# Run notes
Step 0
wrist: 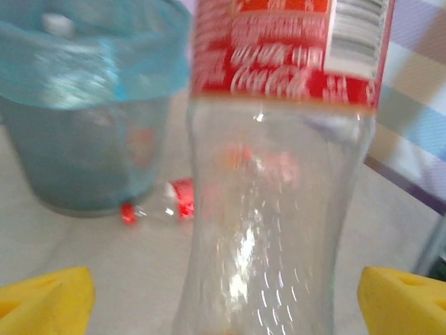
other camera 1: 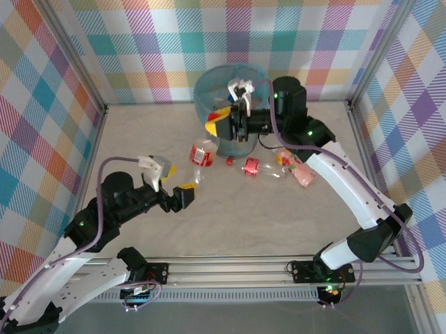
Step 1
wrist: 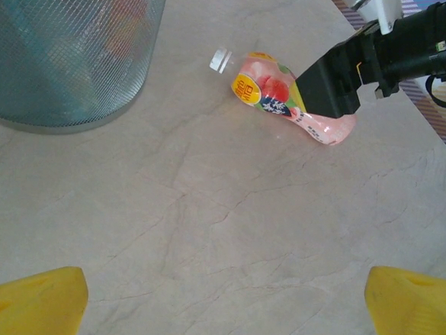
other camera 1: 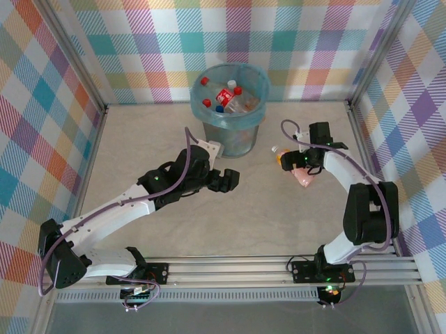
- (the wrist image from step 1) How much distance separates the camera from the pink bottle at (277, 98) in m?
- The depth is 0.378 meters.
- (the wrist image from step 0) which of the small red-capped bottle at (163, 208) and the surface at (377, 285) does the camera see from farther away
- My answer is the small red-capped bottle at (163, 208).
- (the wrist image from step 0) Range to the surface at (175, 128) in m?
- Approximately 0.677 meters.
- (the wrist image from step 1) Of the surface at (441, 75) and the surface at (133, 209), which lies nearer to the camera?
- Should be the surface at (441, 75).
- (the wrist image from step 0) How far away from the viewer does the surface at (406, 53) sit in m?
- The depth is 0.658 meters.
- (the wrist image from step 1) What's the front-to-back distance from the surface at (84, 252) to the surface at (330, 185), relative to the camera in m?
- Estimated 0.128 meters.
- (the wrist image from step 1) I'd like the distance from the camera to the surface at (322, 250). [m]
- Its depth is about 0.366 meters.
